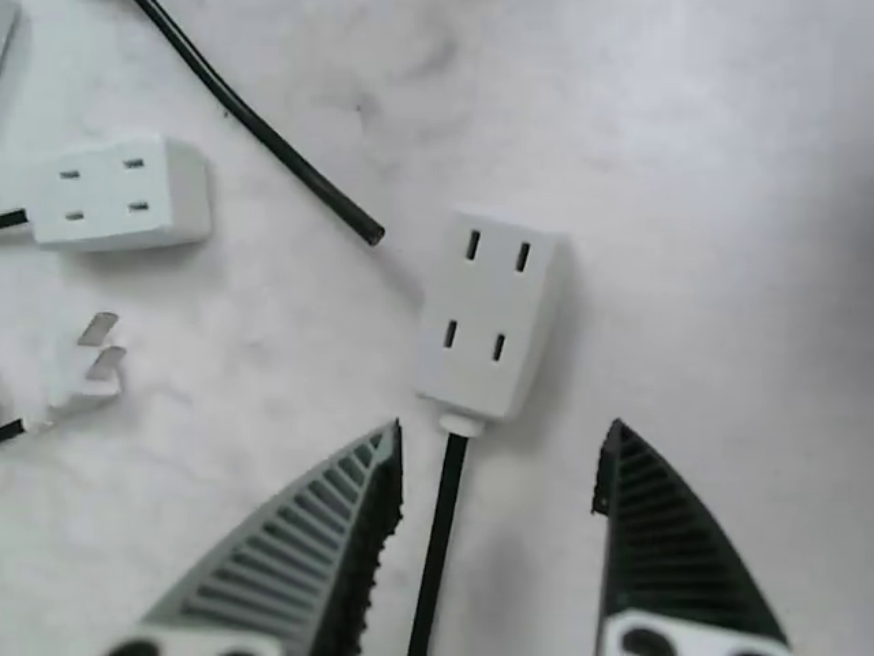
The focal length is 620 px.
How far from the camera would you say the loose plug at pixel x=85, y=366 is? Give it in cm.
16.9 cm.

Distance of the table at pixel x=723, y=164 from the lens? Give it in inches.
Depth: 5.2 in.

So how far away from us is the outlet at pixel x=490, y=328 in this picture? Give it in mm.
It's roughly 143 mm from the lens.

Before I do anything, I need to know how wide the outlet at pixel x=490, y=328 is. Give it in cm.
Roughly 3.0 cm.

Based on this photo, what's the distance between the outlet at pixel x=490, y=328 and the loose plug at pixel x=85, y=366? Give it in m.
Estimated: 0.111 m.

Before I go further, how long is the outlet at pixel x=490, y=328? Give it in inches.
Roughly 1.8 in at its longest.

